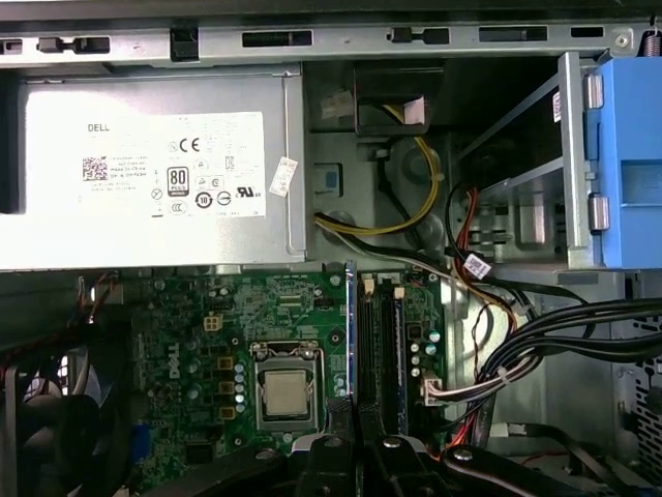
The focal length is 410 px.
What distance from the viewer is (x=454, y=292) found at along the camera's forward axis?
31.0cm

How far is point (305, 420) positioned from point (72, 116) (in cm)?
24.0

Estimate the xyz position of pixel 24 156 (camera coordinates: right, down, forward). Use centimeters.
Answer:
(-12.5, -3.9, 16.6)

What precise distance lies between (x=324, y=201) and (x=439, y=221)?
3.52 inches

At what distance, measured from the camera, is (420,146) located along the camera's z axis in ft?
0.84

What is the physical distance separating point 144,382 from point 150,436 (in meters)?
0.04

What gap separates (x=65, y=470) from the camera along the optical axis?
0.20 metres

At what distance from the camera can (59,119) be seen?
16.6cm

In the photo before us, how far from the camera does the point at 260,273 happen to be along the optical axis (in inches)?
12.11

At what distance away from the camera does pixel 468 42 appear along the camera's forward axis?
157mm

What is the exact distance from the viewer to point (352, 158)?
1.042 ft

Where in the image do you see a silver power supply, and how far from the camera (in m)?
[156,176], 0.166 m

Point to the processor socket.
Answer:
(284, 393)

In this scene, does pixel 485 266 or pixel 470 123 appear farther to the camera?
pixel 470 123

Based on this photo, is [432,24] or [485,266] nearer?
[432,24]

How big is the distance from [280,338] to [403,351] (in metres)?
0.09

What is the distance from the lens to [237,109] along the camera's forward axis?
16.6 centimetres

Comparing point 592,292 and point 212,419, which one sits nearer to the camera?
point 592,292

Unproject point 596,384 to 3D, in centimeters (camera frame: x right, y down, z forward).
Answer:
(21.1, 10.4, 32.0)
